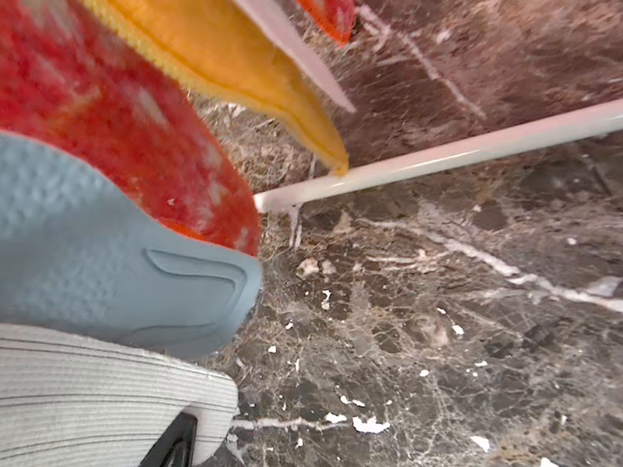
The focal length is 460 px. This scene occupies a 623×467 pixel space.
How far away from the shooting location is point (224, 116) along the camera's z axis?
0.40 meters

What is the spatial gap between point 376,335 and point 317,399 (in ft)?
0.18

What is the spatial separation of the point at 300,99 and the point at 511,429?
0.19 meters

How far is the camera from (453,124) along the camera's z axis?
30.7 centimetres

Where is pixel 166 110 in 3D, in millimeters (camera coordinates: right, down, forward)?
(-62, -49, 189)

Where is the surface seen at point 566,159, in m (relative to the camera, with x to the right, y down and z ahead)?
(0.128, -0.035, 0.275)

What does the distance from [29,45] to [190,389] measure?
0.17m

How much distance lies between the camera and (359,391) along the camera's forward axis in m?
0.29

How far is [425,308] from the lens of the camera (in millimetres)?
284

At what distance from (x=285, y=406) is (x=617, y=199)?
0.683 ft

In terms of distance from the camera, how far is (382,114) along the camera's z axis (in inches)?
13.02

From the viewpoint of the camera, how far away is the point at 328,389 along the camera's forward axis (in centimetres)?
29.6

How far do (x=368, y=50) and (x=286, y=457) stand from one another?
0.27 m

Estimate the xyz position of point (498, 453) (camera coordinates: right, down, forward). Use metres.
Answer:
(0.091, 0.104, 0.250)

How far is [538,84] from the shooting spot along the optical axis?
11.49 inches

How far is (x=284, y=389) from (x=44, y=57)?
24.1 cm

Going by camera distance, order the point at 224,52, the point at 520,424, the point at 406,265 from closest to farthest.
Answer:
the point at 224,52, the point at 520,424, the point at 406,265

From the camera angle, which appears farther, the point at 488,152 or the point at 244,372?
the point at 244,372

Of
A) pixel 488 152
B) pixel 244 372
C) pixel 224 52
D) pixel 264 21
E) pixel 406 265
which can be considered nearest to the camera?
pixel 224 52

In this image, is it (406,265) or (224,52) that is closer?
(224,52)

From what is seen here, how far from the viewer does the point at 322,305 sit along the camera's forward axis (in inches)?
12.32

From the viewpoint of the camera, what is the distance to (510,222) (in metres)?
0.28

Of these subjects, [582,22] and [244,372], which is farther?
[244,372]
